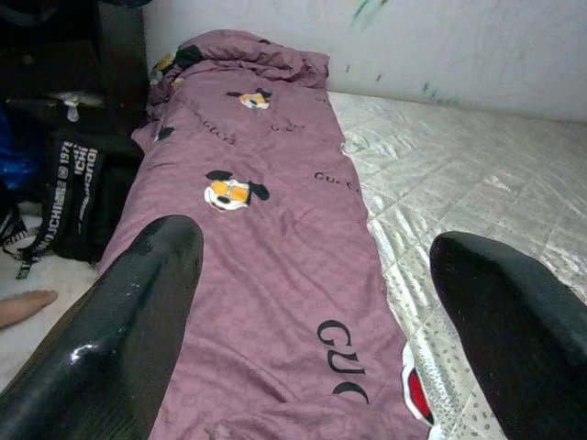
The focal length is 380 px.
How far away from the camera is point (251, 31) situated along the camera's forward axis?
3.923 ft

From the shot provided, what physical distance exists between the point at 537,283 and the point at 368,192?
76.9 centimetres

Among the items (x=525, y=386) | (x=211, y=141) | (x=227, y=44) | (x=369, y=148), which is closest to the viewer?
(x=525, y=386)

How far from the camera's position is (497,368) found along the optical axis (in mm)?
74

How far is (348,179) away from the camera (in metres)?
0.81

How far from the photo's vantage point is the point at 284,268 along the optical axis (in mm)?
561

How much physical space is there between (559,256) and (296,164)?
0.57 m

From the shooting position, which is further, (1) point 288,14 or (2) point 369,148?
(1) point 288,14

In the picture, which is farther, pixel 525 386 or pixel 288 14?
pixel 288 14

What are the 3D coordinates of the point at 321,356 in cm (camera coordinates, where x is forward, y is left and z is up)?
(44.2, -3.0, -16.3)

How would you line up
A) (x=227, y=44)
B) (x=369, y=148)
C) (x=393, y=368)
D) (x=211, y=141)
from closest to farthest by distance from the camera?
(x=393, y=368) < (x=211, y=141) < (x=369, y=148) < (x=227, y=44)

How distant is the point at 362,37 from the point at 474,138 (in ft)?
1.63

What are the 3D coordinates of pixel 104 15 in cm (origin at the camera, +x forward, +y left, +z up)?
(84.9, 43.6, 46.5)

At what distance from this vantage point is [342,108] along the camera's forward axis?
1210 mm

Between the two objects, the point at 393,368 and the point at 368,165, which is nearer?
the point at 393,368

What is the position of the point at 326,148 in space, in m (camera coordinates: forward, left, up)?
(0.890, -0.074, 0.169)

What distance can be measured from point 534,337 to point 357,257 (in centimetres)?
54.3

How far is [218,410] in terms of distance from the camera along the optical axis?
386 millimetres

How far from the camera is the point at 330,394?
41.8 centimetres

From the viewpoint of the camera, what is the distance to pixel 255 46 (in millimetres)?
1164

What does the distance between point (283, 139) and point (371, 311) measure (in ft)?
1.71

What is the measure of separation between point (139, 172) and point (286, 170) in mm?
301

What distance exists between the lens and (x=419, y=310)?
574mm
